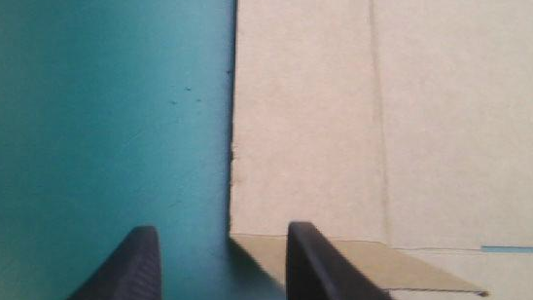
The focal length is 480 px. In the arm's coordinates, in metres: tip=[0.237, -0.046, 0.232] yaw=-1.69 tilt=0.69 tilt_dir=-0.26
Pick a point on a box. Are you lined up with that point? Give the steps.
Box: pixel (377, 98)
Going straight down, the gripper lands at: (192, 276)
Offset right in the picture ~ 0.120 m
Offset up in the picture ~ 0.106 m
Picture right, in the arm's axes = (cos(yaw), sin(yaw)) = (cos(-1.69), sin(-1.69)) = (-0.119, -0.993)
Picture up, in the arm's axes = (-sin(yaw), cos(yaw)) = (0.993, -0.119)
Move = offset right * picture right + offset up * picture up = 0.120 * (-0.119, -0.993) + 0.106 * (0.993, -0.119) = (0.091, -0.132) m
Target = tip + move = (0.237, -0.046) + (0.091, -0.132) = (0.328, -0.178) m
Distance to move = sqrt(0.091**2 + (-0.132)**2) = 0.160 m
Lined up (within 0.02 m)? 0.160 >= 0.02, so no
